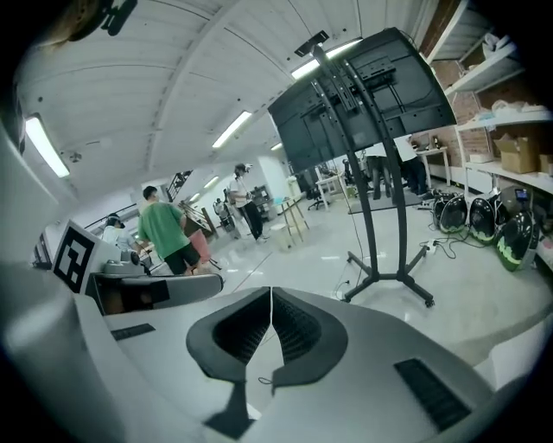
measured depth of the screen stand at column 365, row 203 = 0.53 m
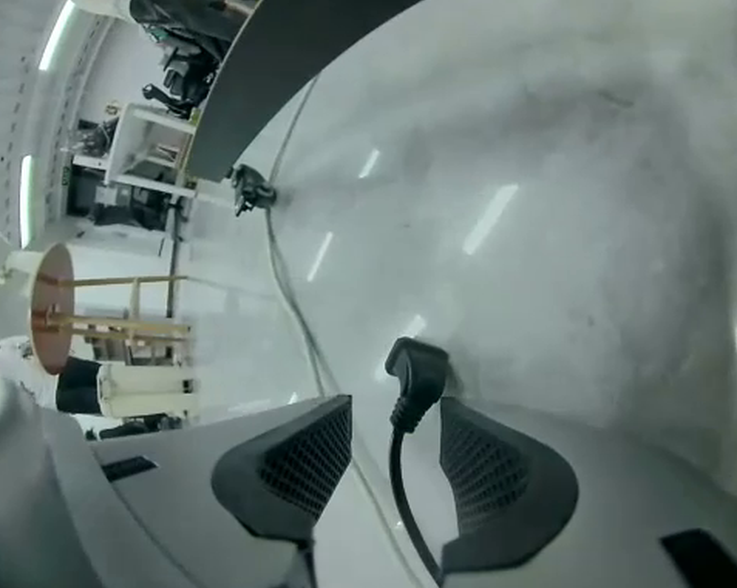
measured depth of the spot at column 600, row 415 = 0.04 m
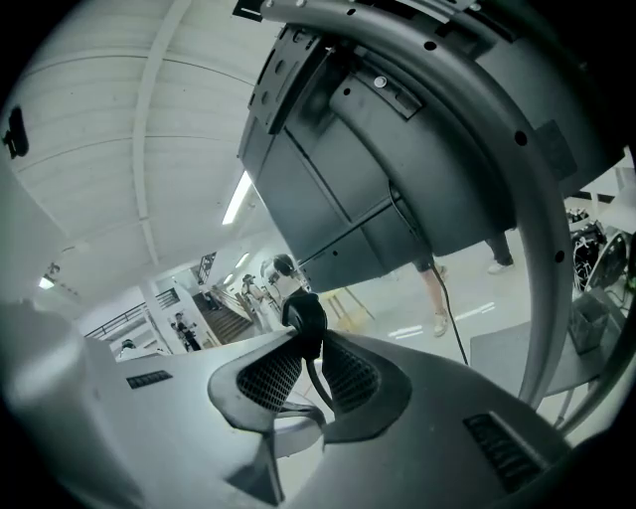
measured depth of the spot at column 193, row 227 = 2.51 m
